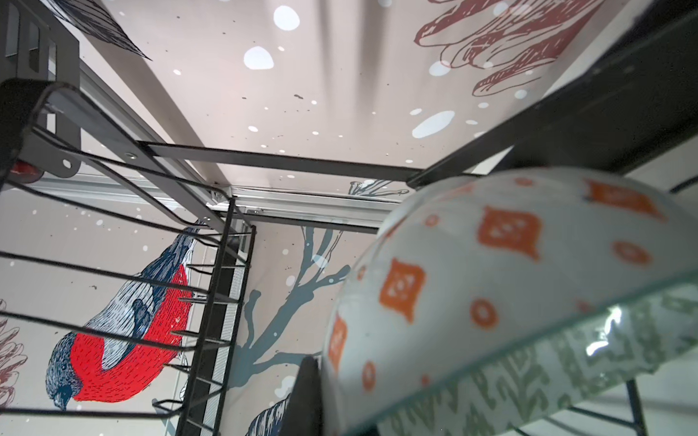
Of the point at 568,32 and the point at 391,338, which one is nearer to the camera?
the point at 391,338

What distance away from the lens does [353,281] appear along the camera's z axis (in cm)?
9.1

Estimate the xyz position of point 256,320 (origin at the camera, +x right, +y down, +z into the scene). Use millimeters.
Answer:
(-171, 172, 605)

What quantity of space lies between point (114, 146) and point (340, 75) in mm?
230

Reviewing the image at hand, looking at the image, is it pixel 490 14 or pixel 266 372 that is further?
pixel 266 372

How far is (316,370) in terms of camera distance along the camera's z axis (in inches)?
3.50

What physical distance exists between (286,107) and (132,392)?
547 mm

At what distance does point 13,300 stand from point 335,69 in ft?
2.478

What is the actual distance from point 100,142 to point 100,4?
22.5cm

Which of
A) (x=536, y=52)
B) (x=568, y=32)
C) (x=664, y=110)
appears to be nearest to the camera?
(x=664, y=110)

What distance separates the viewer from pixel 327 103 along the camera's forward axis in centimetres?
36.0

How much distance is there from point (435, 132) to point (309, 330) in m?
0.396

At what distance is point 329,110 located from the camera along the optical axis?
37.3cm

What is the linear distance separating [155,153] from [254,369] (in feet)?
1.718

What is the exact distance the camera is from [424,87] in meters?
0.320

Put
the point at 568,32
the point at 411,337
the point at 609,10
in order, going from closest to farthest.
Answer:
the point at 411,337, the point at 609,10, the point at 568,32

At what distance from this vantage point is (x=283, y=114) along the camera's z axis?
391 mm

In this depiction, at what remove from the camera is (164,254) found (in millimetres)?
626

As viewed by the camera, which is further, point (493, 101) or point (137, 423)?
point (137, 423)

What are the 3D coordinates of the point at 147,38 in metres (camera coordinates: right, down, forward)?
(-0.196, -0.163, 0.289)

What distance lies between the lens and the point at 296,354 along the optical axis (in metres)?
0.595

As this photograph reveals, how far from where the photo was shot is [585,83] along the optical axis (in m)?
0.088

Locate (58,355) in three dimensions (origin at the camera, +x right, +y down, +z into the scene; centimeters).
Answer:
(-53.3, 23.3, 58.4)
